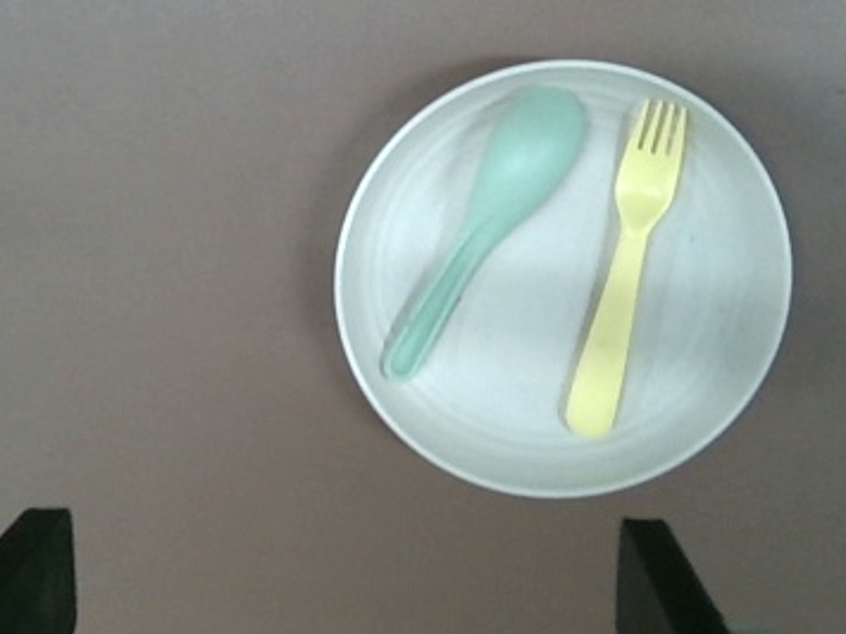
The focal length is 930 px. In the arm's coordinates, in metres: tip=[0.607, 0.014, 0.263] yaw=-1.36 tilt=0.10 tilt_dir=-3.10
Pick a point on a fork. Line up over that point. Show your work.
Fork: pixel (625, 284)
Where the gripper would land: (391, 251)
Gap right in the image ≈ 0.105 m
Gap up in the image ≈ -0.016 m
Image right, in the arm's axes = (cos(yaw), sin(yaw)) = (cos(-1.36), sin(-1.36)) = (0.209, -0.978)
Image up, in the arm's axes = (-sin(yaw), cos(yaw)) = (0.978, 0.209)
Move = gap right × image right + gap up × image up = 0.105 × (0.209, -0.978) + (-0.016) × (0.978, 0.209) = (0.006, -0.106) m
Target = tip + move = (0.607, 0.014) + (0.006, -0.106) = (0.613, -0.092) m
Length of the move = √(0.006² + (-0.106)²) = 0.106 m
Lined up before the move (within 0.02 m)? 0.106 ≥ 0.02, so no
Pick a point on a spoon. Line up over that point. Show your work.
Spoon: pixel (482, 222)
Where the gripper would land: (391, 251)
Gap right in the image ≈ 0.041 m
Gap up in the image ≈ 0.015 m
Image right, in the arm's axes = (cos(yaw), sin(yaw)) = (cos(-1.36), sin(-1.36)) = (0.209, -0.978)
Image up, in the arm's axes = (-sin(yaw), cos(yaw)) = (0.978, 0.209)
Move = gap right × image right + gap up × image up = 0.041 × (0.209, -0.978) + 0.015 × (0.978, 0.209) = (0.023, -0.037) m
Target = tip + move = (0.607, 0.014) + (0.023, -0.037) = (0.630, -0.023) m
Length of the move = √(0.023² + (-0.037)²) = 0.044 m
Lined up before the move (within 0.02 m)? 0.044 ≥ 0.02, so no
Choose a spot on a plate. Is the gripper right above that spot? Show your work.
Plate: pixel (565, 437)
Where the gripper would land: (391, 251)
Gap right in the image ≈ 0.080 m
Gap up in the image ≈ -0.093 m
Image right, in the arm's axes = (cos(yaw), sin(yaw)) = (cos(-1.36), sin(-1.36)) = (0.209, -0.978)
Image up, in the arm's axes = (-sin(yaw), cos(yaw)) = (0.978, 0.209)
Move = gap right × image right + gap up × image up = 0.080 × (0.209, -0.978) + (-0.093) × (0.978, 0.209) = (-0.074, -0.098) m
Target = tip + move = (0.607, 0.014) + (-0.074, -0.098) = (0.533, -0.084) m
Length of the move = √((-0.074)² + (-0.098)²) = 0.123 m
Lined up (within 0.02 m)? 0.123 ≥ 0.02, so no
